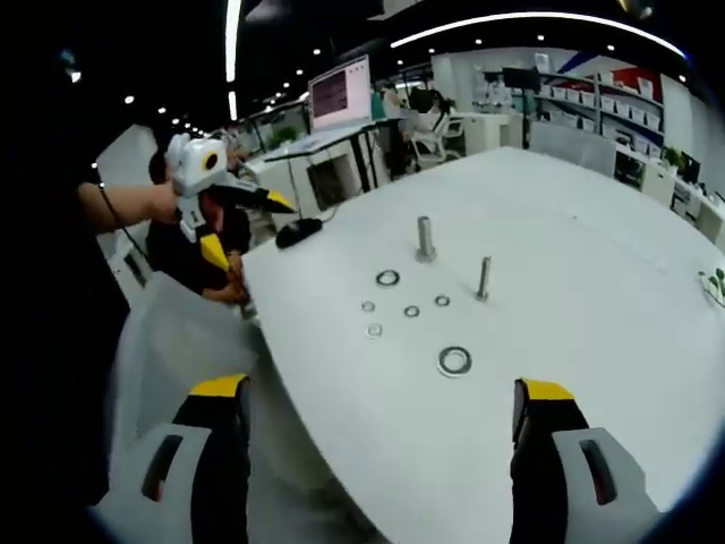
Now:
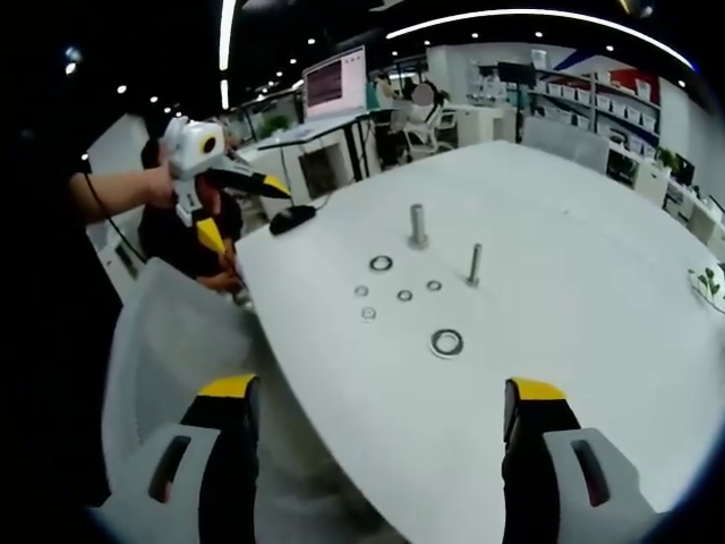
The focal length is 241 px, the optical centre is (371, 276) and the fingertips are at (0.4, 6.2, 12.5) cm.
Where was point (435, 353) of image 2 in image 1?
[442, 372]
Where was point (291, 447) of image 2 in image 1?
[292, 458]
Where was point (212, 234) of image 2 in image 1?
[215, 250]
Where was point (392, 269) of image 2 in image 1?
[399, 283]
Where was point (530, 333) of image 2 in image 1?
[540, 347]
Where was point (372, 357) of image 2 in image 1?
[377, 375]
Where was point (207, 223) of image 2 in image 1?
[211, 239]
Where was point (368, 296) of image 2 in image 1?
[375, 312]
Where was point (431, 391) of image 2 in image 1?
[437, 410]
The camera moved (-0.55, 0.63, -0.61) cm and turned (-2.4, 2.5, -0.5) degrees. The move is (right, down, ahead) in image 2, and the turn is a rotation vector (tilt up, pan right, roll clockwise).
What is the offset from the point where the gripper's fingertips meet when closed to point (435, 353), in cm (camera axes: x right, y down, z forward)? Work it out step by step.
Match in image 1: (442, 372)
Lens distortion: small
Corrected for the turn = (442, 372) rotated by (2.4, -2.5, 0.5) degrees = (429, 360)
Shift in y = 360 − 353 = 7 px, too small to triangulate
Depth ≈ 23.4 cm
Right of the camera ≈ 6.6 cm
Down from the camera ≈ 8.0 cm
Offset = (right, down, depth) − fingertips = (6.6, 8.0, 23.4) − (0.4, 6.2, 12.5) = (6.2, 1.8, 10.9) cm
Between the fingers? no
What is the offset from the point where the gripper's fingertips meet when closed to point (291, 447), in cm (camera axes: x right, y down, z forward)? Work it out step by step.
Match in image 1: (292, 458)
Lens distortion: significant, but it mostly cancels in the depth
Corrected for the turn = (292, 458) rotated by (2.4, -2.5, 0.5) degrees = (281, 445)
Shift in x = 281 − 291 = -10 px
Pixels from centre = 281 − 371 = -90 px
Depth = (focal length × move right − pixels from centre × move ahead) / shift = (241 × (-0.55) − (-90) × (-0.61)) / (-10) = (-132.55 − 54.9) / (-10) = -187.45 / (-10) = 18.7 cm
Right of the camera ≈ -8.1 cm
Down from the camera ≈ 17.1 cm
Offset = (right, down, depth) − fingertips = (-8.1, 17.1, 18.7) − (0.4, 6.2, 12.5) = (-8.5, 10.9, 6.2) cm
Between the fingers? no
